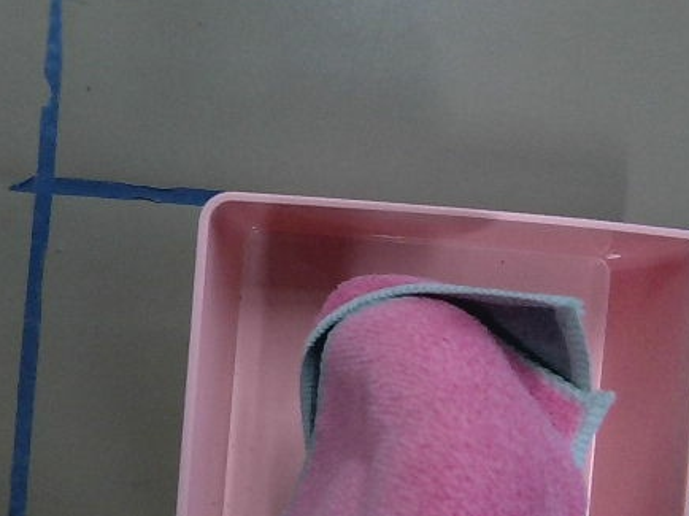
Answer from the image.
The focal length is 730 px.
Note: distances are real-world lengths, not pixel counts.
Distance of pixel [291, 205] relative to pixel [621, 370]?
22.3 cm
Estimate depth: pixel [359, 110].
44.4 cm
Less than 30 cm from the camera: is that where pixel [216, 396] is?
No
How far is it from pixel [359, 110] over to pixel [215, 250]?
14.3 cm
